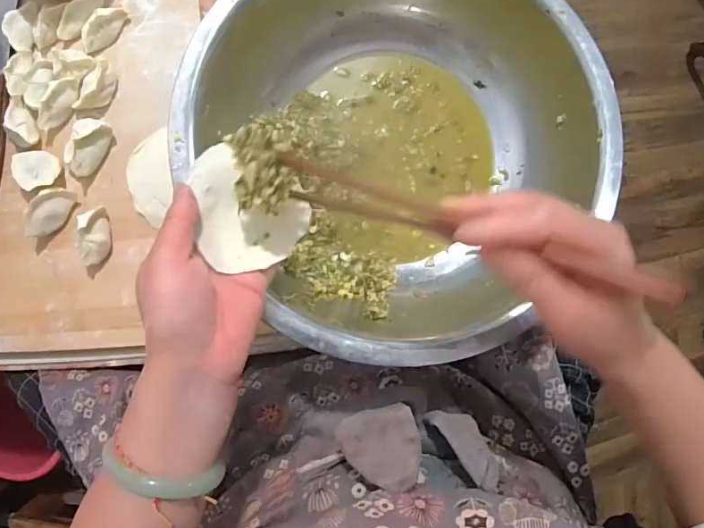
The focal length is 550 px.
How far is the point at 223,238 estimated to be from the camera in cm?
33.2

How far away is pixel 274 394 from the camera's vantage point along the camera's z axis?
18.42 inches

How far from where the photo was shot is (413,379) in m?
0.485

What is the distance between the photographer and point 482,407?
1.507 feet

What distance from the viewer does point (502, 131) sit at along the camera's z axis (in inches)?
19.39

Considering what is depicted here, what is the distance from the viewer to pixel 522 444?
447 millimetres

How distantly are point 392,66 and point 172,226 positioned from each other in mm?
295

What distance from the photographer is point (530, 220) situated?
239mm

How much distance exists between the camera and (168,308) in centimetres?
27.8

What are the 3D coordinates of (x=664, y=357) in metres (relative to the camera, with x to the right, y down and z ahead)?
(0.171, 0.056, 0.267)

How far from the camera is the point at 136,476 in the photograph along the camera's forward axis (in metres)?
0.280

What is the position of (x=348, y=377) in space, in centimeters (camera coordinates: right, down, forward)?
(-0.4, 10.1, 48.5)

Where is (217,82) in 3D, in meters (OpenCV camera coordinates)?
(-0.105, -0.137, 0.397)
